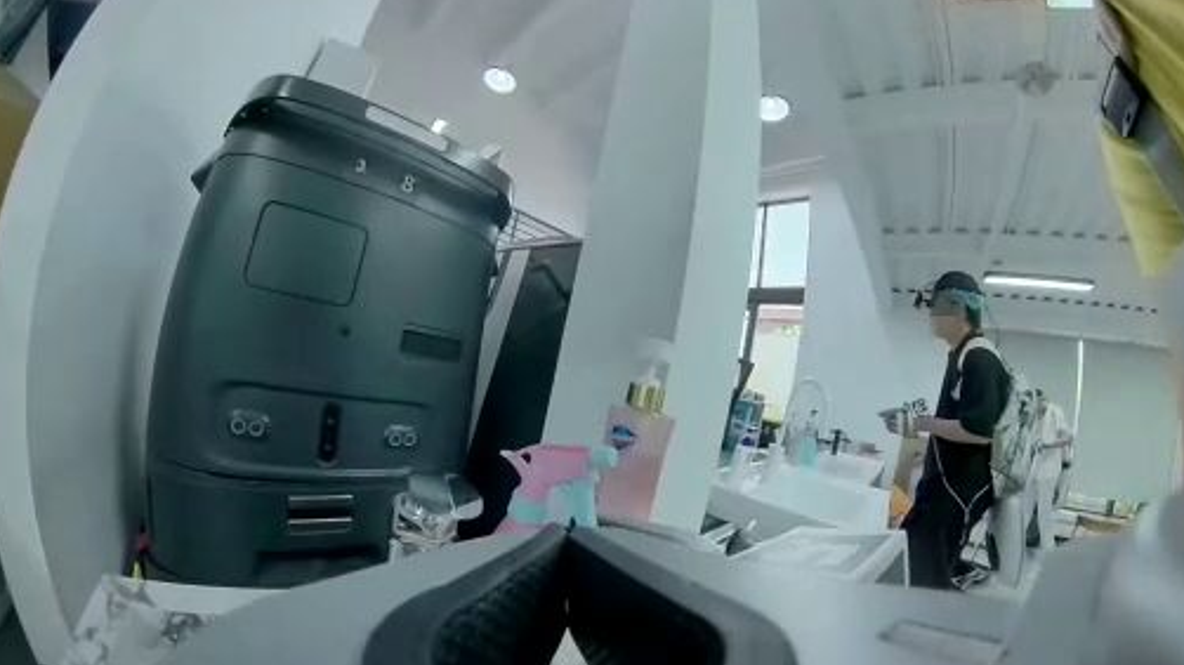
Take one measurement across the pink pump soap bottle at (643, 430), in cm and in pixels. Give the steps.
Physical size ≈ 6.5 cm
Edge pixels: (606, 424), (671, 435)
Size in the image = √((671 - 606)² + (435 - 424)²) = 66 px
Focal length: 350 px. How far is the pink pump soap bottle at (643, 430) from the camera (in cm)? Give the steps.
Distance from the camera = focal length · physical size / size in the image = 350 · 6.5 / 66 = 34.5 cm
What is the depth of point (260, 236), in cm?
38.7
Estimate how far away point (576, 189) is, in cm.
636.5
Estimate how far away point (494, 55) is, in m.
4.317
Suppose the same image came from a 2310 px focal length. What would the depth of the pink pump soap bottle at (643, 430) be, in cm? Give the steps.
Distance from the camera = focal length · physical size / size in the image = 2310 · 6.5 / 66 = 227.5 cm
